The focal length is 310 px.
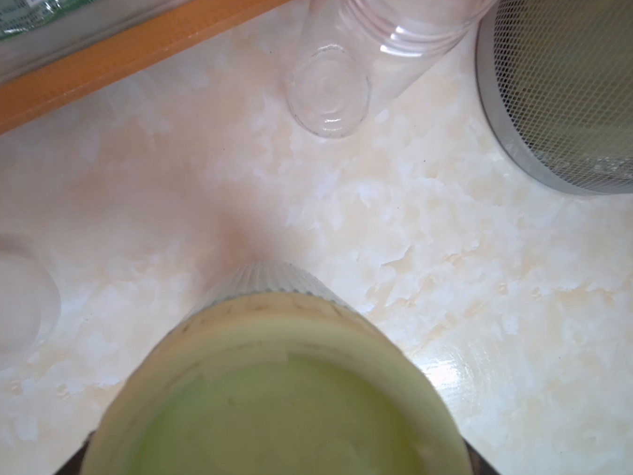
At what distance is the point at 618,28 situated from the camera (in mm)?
179

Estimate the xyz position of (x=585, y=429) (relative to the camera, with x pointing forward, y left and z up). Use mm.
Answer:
(277, -208, -142)

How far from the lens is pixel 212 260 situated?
208mm

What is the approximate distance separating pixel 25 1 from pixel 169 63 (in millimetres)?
77

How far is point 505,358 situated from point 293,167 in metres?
0.211

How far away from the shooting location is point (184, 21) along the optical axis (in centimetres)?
18.1

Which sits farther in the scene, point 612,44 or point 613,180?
point 613,180

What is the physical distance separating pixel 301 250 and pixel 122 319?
0.128 meters

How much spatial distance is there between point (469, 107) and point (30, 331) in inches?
13.33

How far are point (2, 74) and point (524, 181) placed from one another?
0.366 m

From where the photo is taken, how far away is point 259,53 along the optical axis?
8.45 inches

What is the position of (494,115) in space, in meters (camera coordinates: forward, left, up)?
(0.249, -0.127, 0.083)

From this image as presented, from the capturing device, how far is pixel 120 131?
0.192 meters

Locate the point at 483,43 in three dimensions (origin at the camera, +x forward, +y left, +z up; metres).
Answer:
(0.247, -0.118, 0.131)

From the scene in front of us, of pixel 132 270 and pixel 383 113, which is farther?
pixel 383 113

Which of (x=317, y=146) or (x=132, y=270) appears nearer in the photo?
(x=132, y=270)

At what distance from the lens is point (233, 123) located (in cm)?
21.0

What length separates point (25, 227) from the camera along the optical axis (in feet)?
0.586

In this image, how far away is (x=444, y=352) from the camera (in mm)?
249

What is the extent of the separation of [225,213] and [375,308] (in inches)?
4.93

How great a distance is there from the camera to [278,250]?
219 mm
